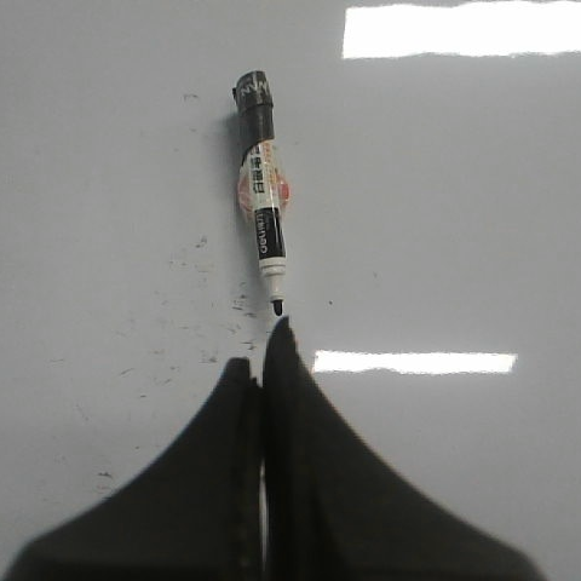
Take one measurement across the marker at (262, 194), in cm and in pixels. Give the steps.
Actual span ≈ 2.9 cm
Endpoints: (239, 199), (288, 190)
Apparent span = √((288 - 239)² + (199 - 190)²) = 50 px
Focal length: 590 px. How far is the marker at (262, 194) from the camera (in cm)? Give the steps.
Depth = focal length × actual span / apparent span = 590 × 2.9 / 50 = 34.2 cm
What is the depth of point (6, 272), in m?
0.342
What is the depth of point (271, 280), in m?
0.320
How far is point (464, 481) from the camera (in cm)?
31.8
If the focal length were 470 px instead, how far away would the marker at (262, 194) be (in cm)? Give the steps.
Depth = focal length × actual span / apparent span = 470 × 2.9 / 50 = 27.3 cm
